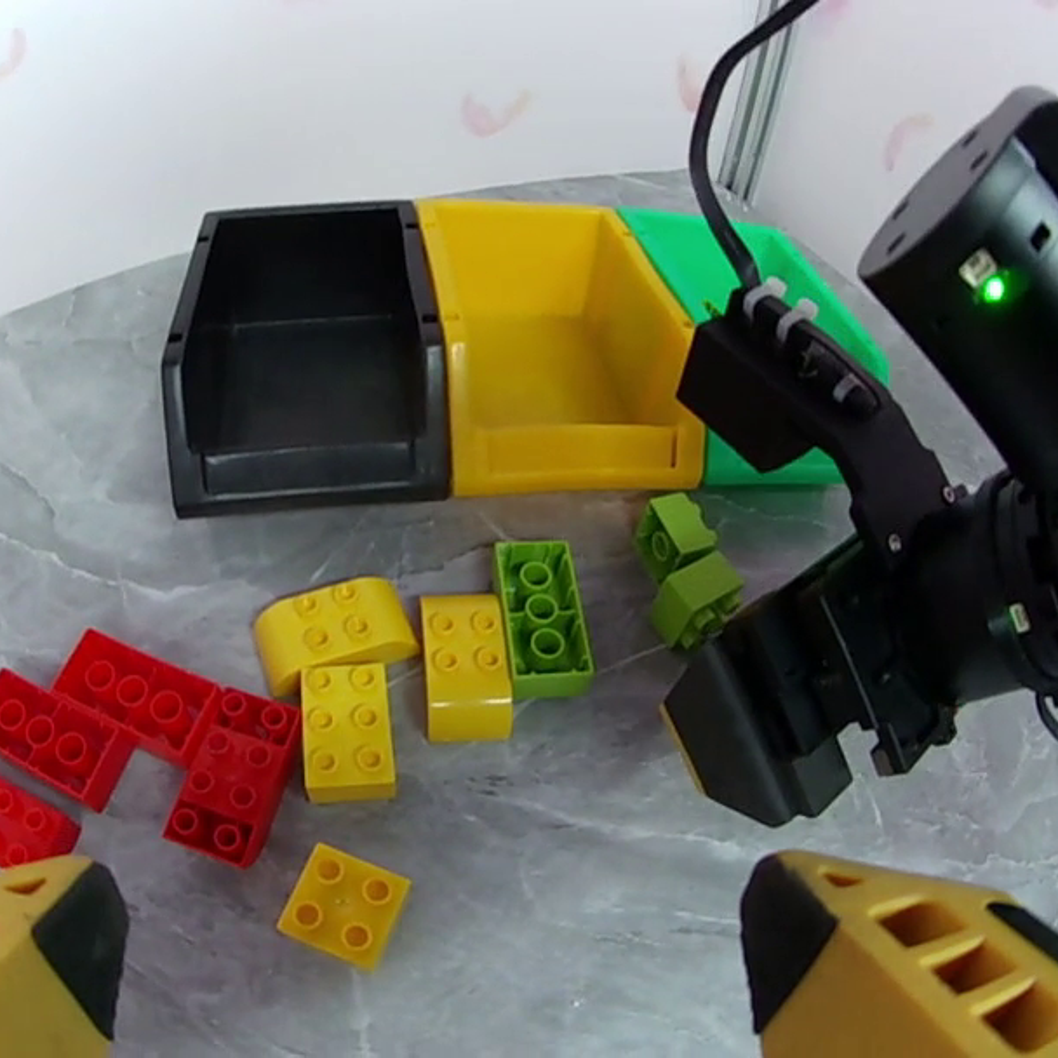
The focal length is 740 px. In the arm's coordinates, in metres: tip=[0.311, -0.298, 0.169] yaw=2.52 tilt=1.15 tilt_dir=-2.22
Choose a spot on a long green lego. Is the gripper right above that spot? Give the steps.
Long green lego: pixel (536, 585)
Spot straight below the gripper: (409, 981)
Offset right in the image ≈ 0.050 m
Offset up in the image ≈ 0.158 m
Image right, in the arm's axes = (cos(yaw), sin(yaw)) = (cos(2.52), sin(2.52)) = (-0.813, 0.582)
Image up, in the arm's axes = (-sin(yaw), cos(yaw)) = (-0.582, -0.813)
Move = offset right × image right + offset up × image up = 0.050 × (-0.813, 0.582) + 0.158 × (-0.582, -0.813) = (-0.133, -0.099) m
New position = tip + move = (0.311, -0.298) + (-0.133, -0.099) = (0.178, -0.397) m
Distance to move = √((-0.133)² + (-0.099)²) = 0.166 m
Lined up (within 0.02 m)? 0.166 ≥ 0.02, so no
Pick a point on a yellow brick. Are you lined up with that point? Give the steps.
Yellow brick: pixel (465, 637)
Spot straight below the gripper: (409, 981)
Offset right in the image ≈ 0.019 m
Offset up in the image ≈ 0.128 m
Image right, in the arm's axes = (cos(yaw), sin(yaw)) = (cos(2.52), sin(2.52)) = (-0.813, 0.582)
Image up, in the arm's axes = (-sin(yaw), cos(yaw)) = (-0.582, -0.813)
Move = offset right × image right + offset up × image up = 0.019 × (-0.813, 0.582) + 0.128 × (-0.582, -0.813) = (-0.090, -0.093) m
New position = tip + move = (0.311, -0.298) + (-0.090, -0.093) = (0.221, -0.391) m
Distance to move = √((-0.090)² + (-0.093)²) = 0.129 m
Lined up (within 0.02 m)? 0.129 ≥ 0.02, so no
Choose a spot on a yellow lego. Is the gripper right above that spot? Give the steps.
Yellow lego: pixel (343, 905)
Spot straight below the gripper: (409, 981)
Offset right in the image ≈ -0.021 m
Offset up in the image ≈ 0.021 m
Image right, in the arm's axes = (cos(yaw), sin(yaw)) = (cos(2.52), sin(2.52)) = (-0.813, 0.582)
Image up, in the arm's axes = (-sin(yaw), cos(yaw)) = (-0.582, -0.813)
Move = offset right × image right + offset up × image up = -0.021 × (-0.813, 0.582) + 0.021 × (-0.582, -0.813) = (0.005, -0.029) m
New position = tip + move = (0.311, -0.298) + (0.005, -0.029) = (0.316, -0.327) m
Distance to move = √(0.005² + (-0.029)²) = 0.029 m
Lined up (within 0.02 m)? 0.029 ≥ 0.02, so no
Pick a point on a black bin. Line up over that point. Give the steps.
Black bin: pixel (305, 376)
Spot straight below the gripper: (409, 981)
Offset right in the image ≈ -0.063 m
Offset up in the image ≈ 0.301 m
Image right, in the arm's axes = (cos(yaw), sin(yaw)) = (cos(2.52), sin(2.52)) = (-0.813, 0.582)
Image up, in the arm's axes = (-sin(yaw), cos(yaw)) = (-0.582, -0.813)
Move = offset right × image right + offset up × image up = -0.063 × (-0.813, 0.582) + 0.301 × (-0.582, -0.813) = (-0.124, -0.281) m
New position = tip + move = (0.311, -0.298) + (-0.124, -0.281) = (0.187, -0.579) m
Distance to move = √((-0.124)² + (-0.281)²) = 0.307 m
Already lined up (within 0.02 m)? 0.307 ≥ 0.02, so no
